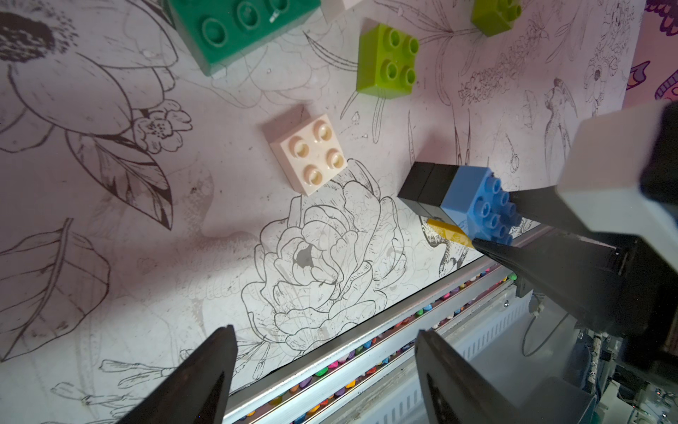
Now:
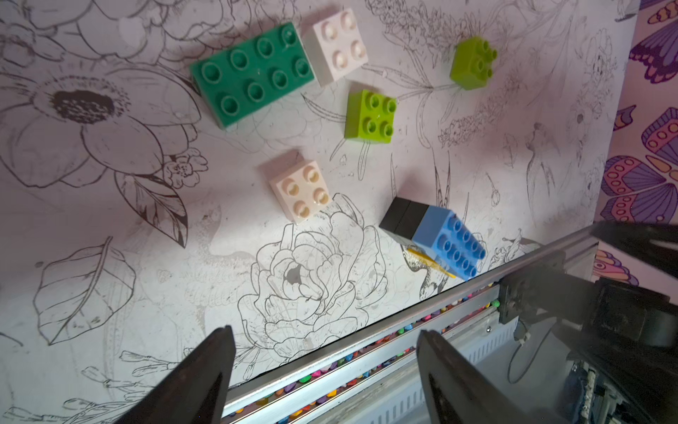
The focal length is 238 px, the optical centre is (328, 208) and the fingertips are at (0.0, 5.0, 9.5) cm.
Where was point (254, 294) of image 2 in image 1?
[260, 282]
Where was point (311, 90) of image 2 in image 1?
[316, 28]
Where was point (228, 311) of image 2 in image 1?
[230, 303]
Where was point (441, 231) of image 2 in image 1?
[477, 194]
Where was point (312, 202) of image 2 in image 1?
[324, 166]
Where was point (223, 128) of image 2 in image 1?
[208, 73]
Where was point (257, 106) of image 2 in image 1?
[251, 39]
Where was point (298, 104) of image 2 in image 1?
[300, 45]
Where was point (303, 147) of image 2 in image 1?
[309, 101]
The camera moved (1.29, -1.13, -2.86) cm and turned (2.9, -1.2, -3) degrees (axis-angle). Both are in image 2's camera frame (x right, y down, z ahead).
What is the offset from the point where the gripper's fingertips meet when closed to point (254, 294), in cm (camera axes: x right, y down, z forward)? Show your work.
Same point in image 1: (260, 282)
Lens distortion: small
With the camera's turn undone = (260, 282) rotated by (-2.9, 1.2, 3) degrees = (260, 291)
Disparity in x = 260 - 254 = 6 px, too small to triangulate
Depth ≈ 17.6 cm
Right of the camera ≈ -5.5 cm
Down from the camera ≈ 6.0 cm
Offset = (right, down, depth) - fingertips = (-5.5, 6.0, 17.6) - (0.0, 5.0, 9.5) = (-5.5, 1.0, 8.1) cm
Between the fingers? no
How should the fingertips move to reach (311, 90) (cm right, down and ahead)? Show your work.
Same point in image 1: (316, 28)
Lens distortion: small
With the camera's turn undone = (316, 28) rotated by (-2.9, 1.2, 3) degrees = (330, 46)
Disparity in y = 46 - 90 = -44 px
Pixels from centre = 46 - 208 = -162 px
Depth = (focal length × move down - pixels from centre × move ahead) / disparity = (238 × (-1.13) - (-162) × (-2.86)) / (-44) = (-268.94 - 463.32) / (-44) = -732.26 / (-44) = 16.6 cm
Right of the camera ≈ -1.2 cm
Down from the camera ≈ -7.7 cm
Offset = (right, down, depth) - fingertips = (-1.2, -7.7, 16.6) - (0.0, 5.0, 9.5) = (-1.2, -12.7, 7.1) cm
Between the fingers? no
